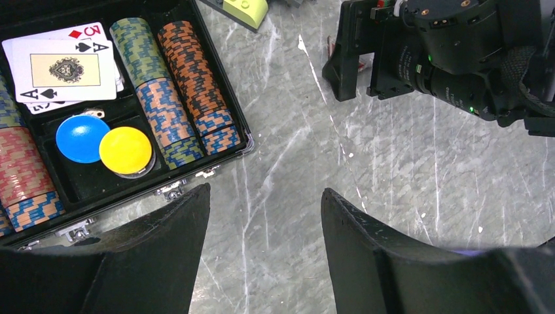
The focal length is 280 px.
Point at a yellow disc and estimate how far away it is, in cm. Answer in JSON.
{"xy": [125, 150], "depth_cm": 29.2}
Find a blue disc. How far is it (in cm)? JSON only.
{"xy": [82, 139], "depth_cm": 28.5}
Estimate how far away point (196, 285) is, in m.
0.326
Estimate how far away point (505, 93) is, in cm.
19.5
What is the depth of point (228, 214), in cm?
34.0
